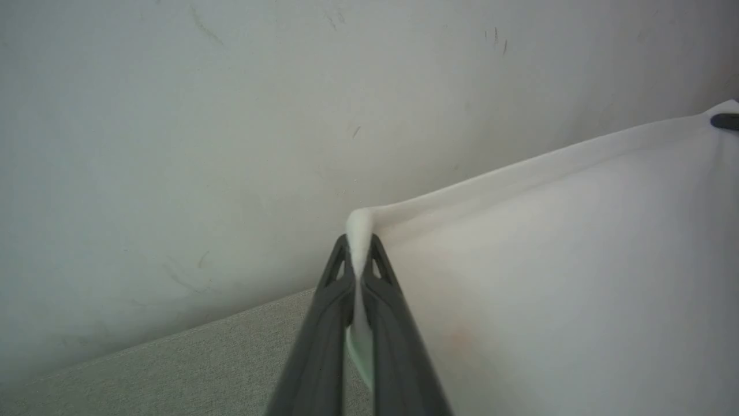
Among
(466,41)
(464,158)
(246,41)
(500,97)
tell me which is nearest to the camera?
(246,41)

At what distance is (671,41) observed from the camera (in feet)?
1.142

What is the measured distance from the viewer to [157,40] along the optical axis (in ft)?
0.680

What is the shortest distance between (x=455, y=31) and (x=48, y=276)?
0.500 meters

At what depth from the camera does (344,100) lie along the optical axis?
0.908ft

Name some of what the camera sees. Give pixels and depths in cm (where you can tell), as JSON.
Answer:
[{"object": "wall", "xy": [174, 116], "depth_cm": 24.2}, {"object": "hem", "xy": [519, 168]}]

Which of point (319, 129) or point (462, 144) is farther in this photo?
point (462, 144)

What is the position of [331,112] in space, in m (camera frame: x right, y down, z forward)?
(-0.035, -0.086, 0.281)

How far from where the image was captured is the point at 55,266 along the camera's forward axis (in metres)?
0.296

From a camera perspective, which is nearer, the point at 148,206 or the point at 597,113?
the point at 148,206

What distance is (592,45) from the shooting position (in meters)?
0.318

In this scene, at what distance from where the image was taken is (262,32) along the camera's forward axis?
0.223 meters

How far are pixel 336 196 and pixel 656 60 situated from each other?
0.464 meters

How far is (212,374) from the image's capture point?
0.786 ft

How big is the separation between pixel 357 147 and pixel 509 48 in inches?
7.41

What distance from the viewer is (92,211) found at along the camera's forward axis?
27.2 cm

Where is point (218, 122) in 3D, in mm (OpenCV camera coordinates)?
(-133, -69, 257)

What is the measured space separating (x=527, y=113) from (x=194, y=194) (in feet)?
1.302
